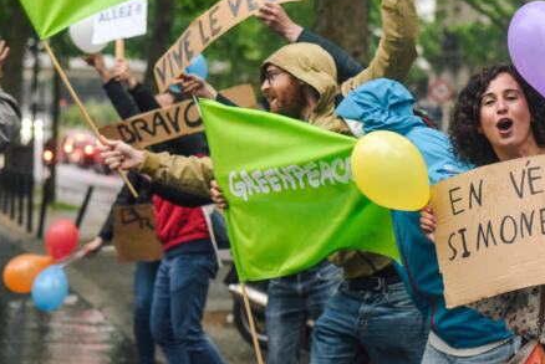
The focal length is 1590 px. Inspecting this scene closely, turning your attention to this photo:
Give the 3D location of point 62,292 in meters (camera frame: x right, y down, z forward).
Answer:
(-1.38, 0.73, 10.58)

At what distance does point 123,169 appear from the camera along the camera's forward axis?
6.60 metres

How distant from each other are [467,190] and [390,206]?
12.1 inches

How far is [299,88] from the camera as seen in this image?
6.38 m

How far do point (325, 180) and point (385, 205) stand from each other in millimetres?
857

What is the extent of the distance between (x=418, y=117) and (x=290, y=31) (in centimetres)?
133

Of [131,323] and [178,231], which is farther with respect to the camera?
[131,323]

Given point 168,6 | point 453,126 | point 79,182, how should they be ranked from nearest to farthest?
point 453,126 < point 168,6 < point 79,182

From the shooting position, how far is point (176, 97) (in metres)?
8.82

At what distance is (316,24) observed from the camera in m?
11.6

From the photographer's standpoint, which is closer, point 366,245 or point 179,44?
point 366,245

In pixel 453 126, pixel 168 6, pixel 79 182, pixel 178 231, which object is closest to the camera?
pixel 453 126

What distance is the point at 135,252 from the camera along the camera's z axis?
9.27 meters

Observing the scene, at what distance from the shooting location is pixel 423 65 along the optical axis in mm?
59172

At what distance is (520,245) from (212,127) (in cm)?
199

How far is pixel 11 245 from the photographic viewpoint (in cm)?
2295

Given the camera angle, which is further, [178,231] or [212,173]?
[178,231]

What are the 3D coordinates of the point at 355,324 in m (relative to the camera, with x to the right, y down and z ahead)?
(0.31, 0.54, 5.98)

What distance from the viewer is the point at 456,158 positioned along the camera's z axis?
5107 millimetres

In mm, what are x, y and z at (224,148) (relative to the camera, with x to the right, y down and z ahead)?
(-187, -132, 6236)

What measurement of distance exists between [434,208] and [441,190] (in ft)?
0.21

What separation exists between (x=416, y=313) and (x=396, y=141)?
1.12 meters

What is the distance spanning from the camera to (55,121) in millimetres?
32053
